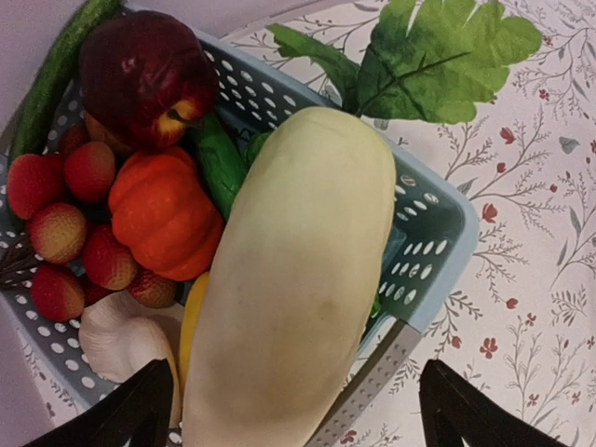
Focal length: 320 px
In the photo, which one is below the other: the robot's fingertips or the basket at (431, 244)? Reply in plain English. In the photo, the robot's fingertips are below the basket at (431, 244).
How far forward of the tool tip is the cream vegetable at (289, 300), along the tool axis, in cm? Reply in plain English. Measured along the approach axis, the fingertips are short of the cream vegetable at (289, 300) by 1.8 cm.
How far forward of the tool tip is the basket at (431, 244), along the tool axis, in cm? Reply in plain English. Measured along the approach axis, the fingertips are short of the basket at (431, 244) by 7.8 cm.
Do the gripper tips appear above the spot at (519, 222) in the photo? No.
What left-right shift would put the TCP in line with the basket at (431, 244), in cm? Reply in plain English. Lining my fingers up with the basket at (431, 244) takes a sideways move of 7.4 cm to the right.
